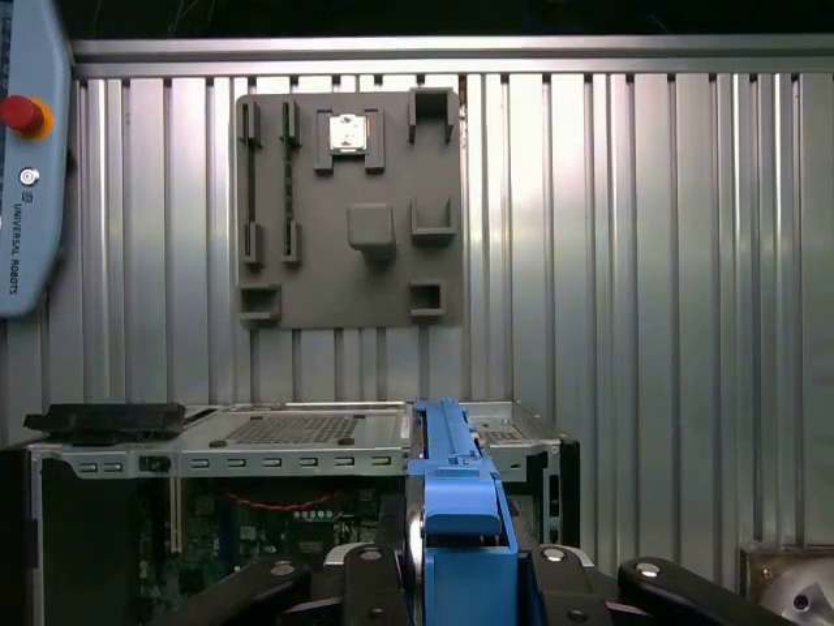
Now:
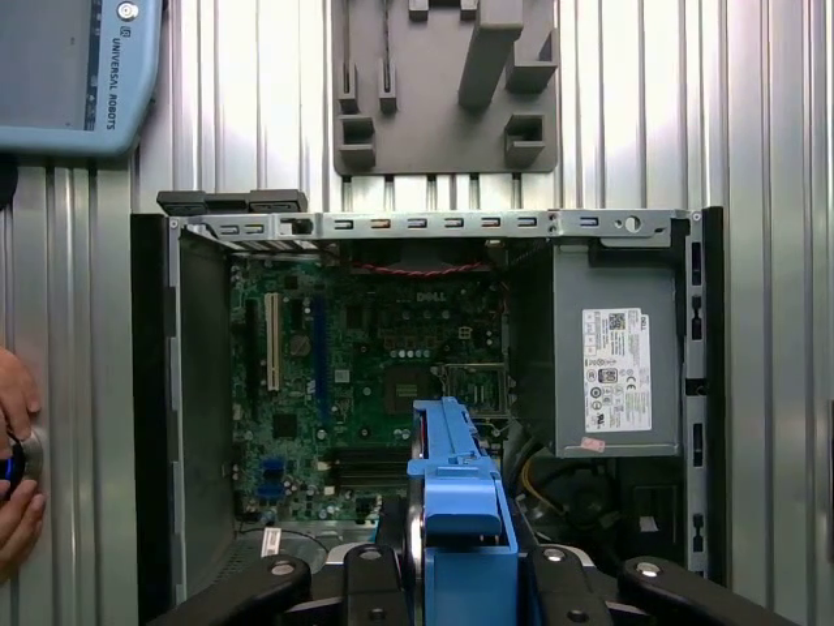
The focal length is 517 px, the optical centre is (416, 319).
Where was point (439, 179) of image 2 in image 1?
[346, 333]
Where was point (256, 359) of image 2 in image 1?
[160, 519]
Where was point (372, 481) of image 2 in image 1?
out of view
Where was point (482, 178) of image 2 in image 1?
[389, 331]
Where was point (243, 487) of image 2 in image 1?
out of view
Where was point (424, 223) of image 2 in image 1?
[279, 462]
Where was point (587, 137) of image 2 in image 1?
[494, 289]
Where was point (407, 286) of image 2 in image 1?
hidden
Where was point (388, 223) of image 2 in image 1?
[244, 462]
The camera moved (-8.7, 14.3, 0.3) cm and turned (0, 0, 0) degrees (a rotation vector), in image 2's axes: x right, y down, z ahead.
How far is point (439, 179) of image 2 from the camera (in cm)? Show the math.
Match in image 1: (346, 333)
Lens distortion: small
Corrected for the turn = (346, 333) rotated by (0, 0, 0) degrees = (346, 333)
Parallax in y = 333 - 179 = 154 px
Pixels from centre = 333 - 319 = 14 px
Depth = (focal length × move down - pixels from centre × move ahead) / parallax = (517 × 14.3 - 14 × 0.3) / 154 = (7393.1 - 4.2) / 154 = 7388.9 / 154 = 48.0 cm
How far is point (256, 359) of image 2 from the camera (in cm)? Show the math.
Match in image 1: (160, 519)
Lens distortion: small
Corrected for the turn = (160, 519) rotated by (0, 0, 0) degrees = (160, 519)
Parallax in y = 519 - 359 = 160 px
Pixels from centre = 519 - 319 = 200 px
Depth = (focal length × move down - pixels from centre × move ahead) / parallax = (517 × 14.3 - 200 × 0.3) / 160 = (7393.1 - 60) / 160 = 7333.1 / 160 = 45.8 cm
